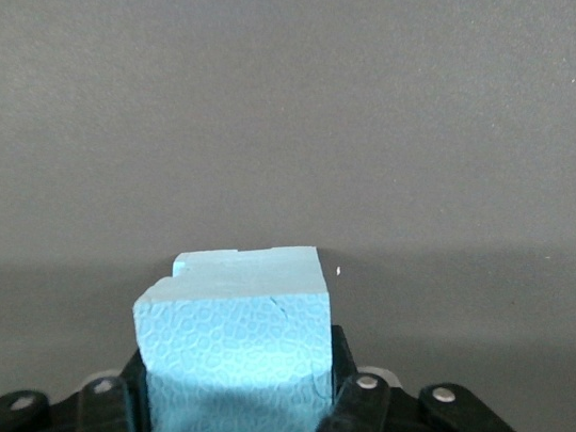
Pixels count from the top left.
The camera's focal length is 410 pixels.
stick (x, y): not in view
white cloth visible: no
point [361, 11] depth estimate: 17.7 cm
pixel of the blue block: [234, 357]
